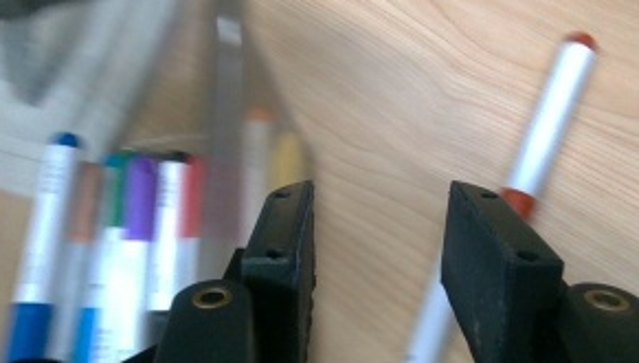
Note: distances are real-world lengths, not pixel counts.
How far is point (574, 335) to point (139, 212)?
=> About 0.231 meters apart.
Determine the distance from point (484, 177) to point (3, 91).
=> Looks like 0.328 meters.
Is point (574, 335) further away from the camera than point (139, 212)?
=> No
